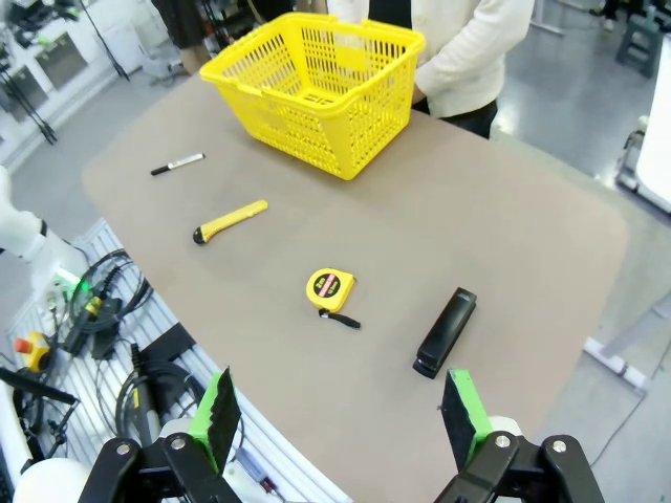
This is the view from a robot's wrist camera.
Tell me the actual length of the stapler at (446, 331). No need to be exact.
About 12 cm

What is the depth value of the stapler at (446, 331)? No need to be exact.
About 44 cm

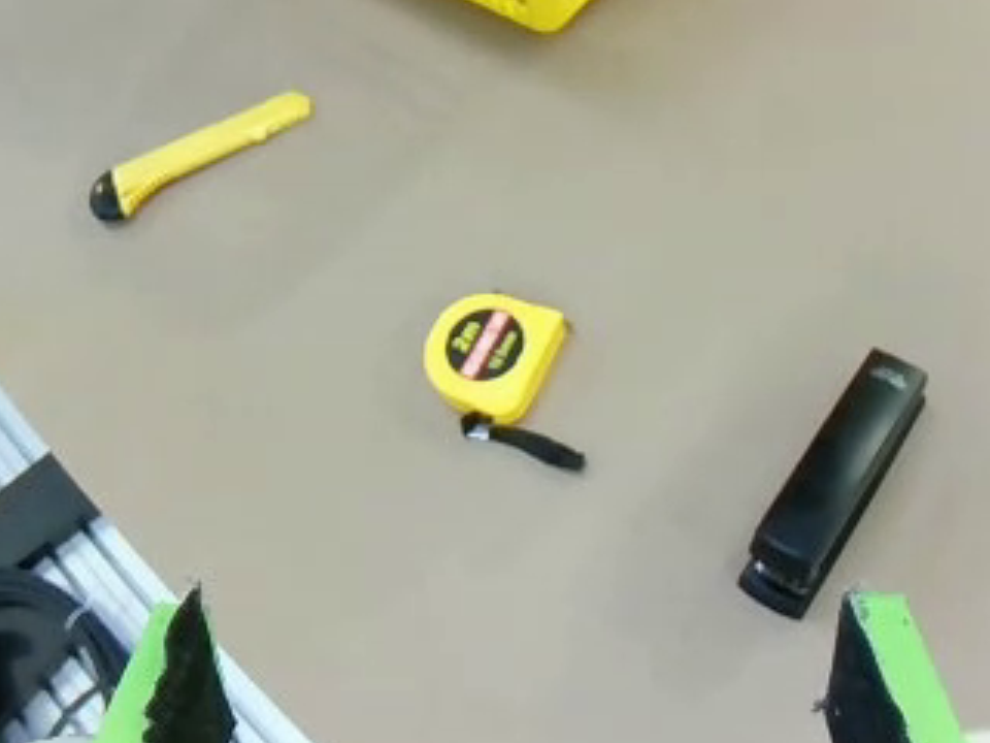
What is the depth value of the stapler at (833, 478)? No need to be exact.
About 44 cm

